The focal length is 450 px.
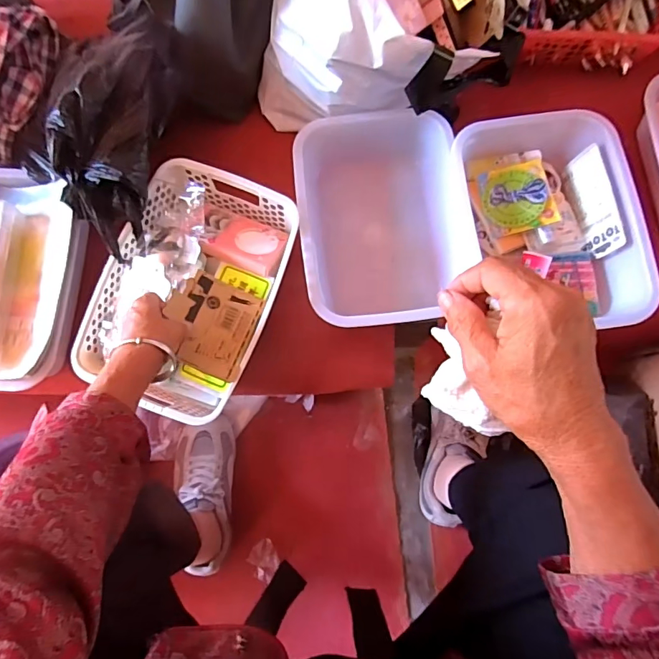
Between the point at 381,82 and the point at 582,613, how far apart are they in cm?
57.9

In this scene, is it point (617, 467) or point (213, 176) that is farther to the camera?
point (213, 176)

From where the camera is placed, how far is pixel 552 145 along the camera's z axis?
2.128 ft

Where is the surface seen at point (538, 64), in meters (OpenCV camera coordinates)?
(0.311, -0.392, 0.708)

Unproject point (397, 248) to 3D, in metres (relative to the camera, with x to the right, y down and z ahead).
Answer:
(0.096, -0.114, 0.655)

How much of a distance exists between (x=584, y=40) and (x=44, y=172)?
769 millimetres

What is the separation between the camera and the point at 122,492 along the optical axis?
332 mm

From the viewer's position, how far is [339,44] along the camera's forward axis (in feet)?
1.708

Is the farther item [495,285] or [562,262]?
[562,262]

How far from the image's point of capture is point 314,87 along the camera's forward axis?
60.8cm

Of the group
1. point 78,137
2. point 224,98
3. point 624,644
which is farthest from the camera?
point 224,98

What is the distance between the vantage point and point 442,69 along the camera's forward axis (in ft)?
1.673

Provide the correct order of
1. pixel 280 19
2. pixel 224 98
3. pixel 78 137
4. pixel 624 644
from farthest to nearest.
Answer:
pixel 224 98, pixel 280 19, pixel 78 137, pixel 624 644

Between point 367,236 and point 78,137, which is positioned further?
point 367,236

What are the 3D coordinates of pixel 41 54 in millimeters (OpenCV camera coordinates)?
(-388, -367, 605)

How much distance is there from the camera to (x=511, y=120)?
0.629 metres

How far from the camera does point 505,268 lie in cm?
25.2

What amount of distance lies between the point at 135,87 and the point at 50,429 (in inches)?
16.57

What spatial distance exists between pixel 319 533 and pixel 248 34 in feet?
2.424

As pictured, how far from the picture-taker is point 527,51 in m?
0.700

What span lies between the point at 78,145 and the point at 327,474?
0.575 meters

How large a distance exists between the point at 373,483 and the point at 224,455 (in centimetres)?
24.9

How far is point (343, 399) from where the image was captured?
0.759 meters
